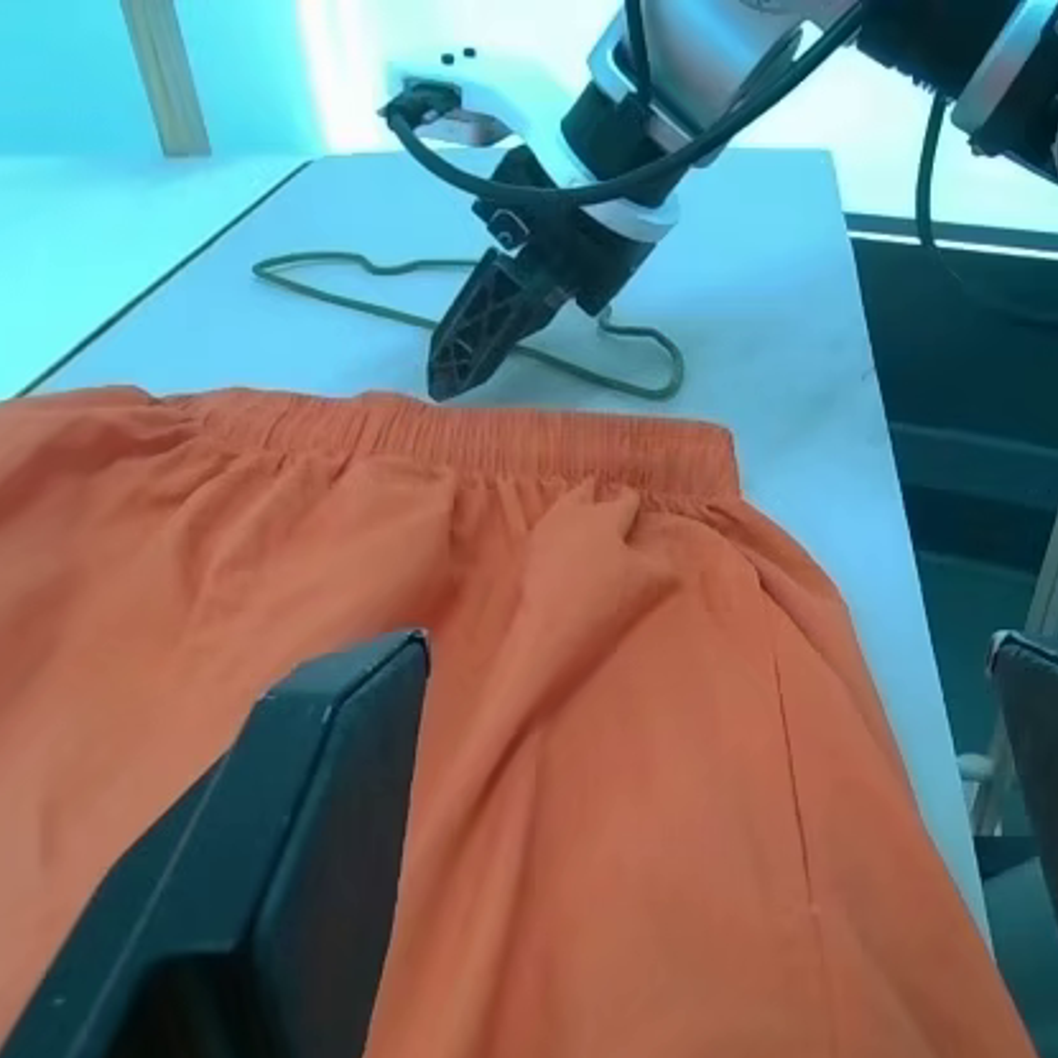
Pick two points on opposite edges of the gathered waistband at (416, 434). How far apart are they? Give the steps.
Physical span ≈ 20.1 cm
Endpoints: (193, 413), (734, 464)
Span in pixels = √((734 − 193)² + (464 − 413)²) = 543 px
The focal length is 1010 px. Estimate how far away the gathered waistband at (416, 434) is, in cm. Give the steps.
Distance = focal length × physical span ÷ span in pixels = 1010 × 20.1 ÷ 543 = 37.4 cm
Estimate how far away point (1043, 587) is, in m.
0.837
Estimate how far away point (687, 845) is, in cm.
22.5
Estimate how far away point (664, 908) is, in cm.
21.1
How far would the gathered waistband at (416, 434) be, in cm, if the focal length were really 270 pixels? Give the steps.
Distance = focal length × physical span ÷ span in pixels = 270 × 20.1 ÷ 543 = 10.0 cm
